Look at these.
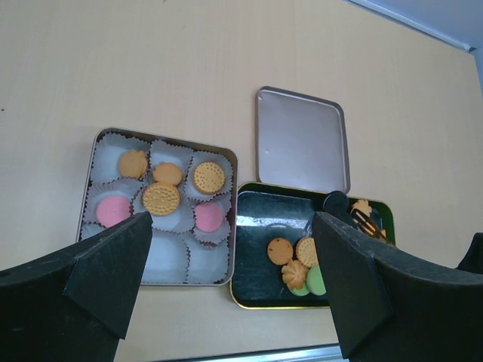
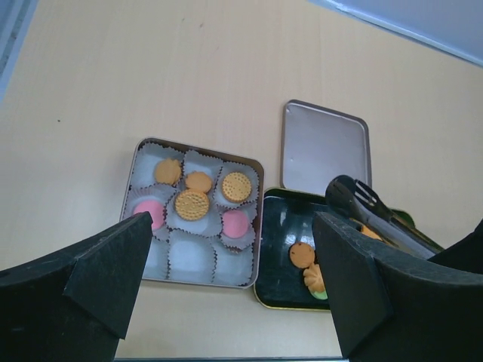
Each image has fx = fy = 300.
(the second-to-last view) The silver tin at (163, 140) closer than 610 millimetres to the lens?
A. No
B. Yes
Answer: B
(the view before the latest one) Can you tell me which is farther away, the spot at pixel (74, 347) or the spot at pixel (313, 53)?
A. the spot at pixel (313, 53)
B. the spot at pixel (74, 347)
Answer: A
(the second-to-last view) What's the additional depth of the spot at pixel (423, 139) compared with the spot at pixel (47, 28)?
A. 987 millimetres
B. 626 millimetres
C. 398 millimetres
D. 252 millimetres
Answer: D
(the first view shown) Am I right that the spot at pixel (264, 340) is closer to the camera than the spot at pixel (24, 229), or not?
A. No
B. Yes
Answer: A
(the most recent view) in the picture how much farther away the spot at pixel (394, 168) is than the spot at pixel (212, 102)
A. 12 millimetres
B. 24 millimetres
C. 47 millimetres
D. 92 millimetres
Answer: D
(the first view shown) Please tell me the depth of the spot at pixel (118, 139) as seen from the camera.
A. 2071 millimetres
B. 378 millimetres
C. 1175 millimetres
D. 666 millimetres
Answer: B
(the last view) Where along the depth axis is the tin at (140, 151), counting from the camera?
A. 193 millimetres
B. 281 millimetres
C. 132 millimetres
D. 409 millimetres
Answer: D
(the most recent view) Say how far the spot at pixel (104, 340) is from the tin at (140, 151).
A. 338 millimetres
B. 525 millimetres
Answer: A
